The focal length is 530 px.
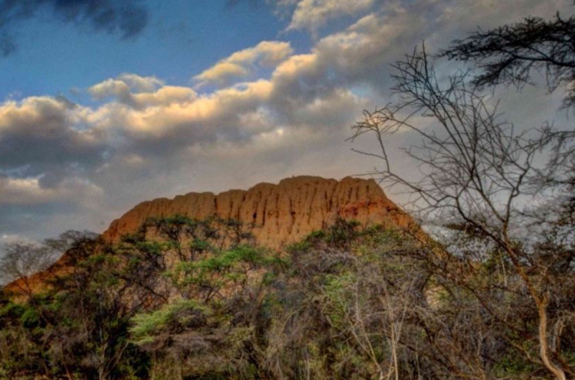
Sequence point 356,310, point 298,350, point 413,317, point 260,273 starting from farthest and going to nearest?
point 260,273 → point 298,350 → point 413,317 → point 356,310

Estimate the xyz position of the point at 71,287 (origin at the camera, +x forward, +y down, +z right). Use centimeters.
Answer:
(2702, 512, -1136)

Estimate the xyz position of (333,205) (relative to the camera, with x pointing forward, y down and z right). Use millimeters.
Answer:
(62733, 1762, 5233)

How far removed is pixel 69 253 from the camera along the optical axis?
28.4m

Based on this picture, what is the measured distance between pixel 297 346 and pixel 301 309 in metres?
2.69

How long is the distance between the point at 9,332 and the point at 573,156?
27.4 m

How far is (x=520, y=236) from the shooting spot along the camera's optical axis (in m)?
7.06

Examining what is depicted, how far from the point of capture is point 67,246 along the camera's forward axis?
28.4 m

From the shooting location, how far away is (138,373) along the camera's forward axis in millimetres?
26699

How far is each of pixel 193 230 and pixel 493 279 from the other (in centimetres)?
2226

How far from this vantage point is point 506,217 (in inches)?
216

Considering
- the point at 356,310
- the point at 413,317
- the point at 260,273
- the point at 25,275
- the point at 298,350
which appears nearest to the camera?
the point at 356,310

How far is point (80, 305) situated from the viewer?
26.1 metres

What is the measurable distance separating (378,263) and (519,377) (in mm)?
3778

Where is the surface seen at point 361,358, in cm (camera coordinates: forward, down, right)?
(1490, 454, 196)

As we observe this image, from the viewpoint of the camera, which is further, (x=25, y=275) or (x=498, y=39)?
(x=25, y=275)

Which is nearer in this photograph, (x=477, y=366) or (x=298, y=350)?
(x=477, y=366)

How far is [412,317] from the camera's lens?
26.7 feet

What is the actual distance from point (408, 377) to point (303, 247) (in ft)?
24.1

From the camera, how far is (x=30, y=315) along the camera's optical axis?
27.1m

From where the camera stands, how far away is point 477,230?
6196mm

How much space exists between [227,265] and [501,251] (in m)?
16.5

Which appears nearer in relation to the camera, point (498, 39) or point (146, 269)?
point (498, 39)
